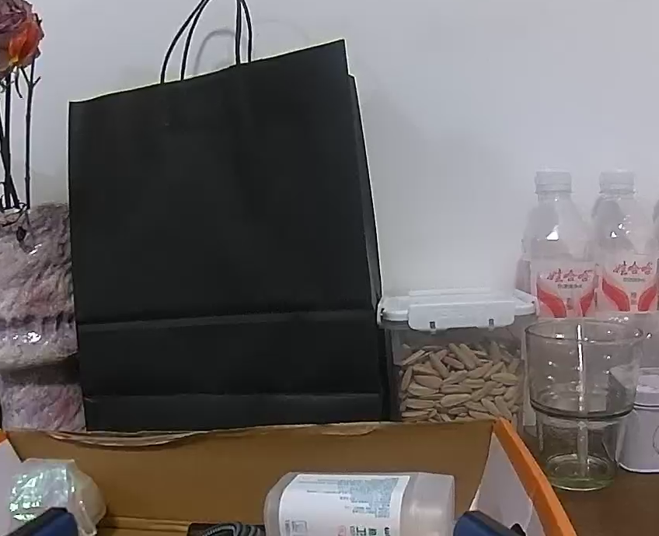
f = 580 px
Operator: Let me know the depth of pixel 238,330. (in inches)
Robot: 17.5 in
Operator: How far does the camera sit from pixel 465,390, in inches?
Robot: 16.5 in
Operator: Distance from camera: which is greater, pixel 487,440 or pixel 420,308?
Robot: pixel 420,308
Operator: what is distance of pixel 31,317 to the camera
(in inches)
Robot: 18.5 in
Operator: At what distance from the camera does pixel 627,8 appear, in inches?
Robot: 19.0 in
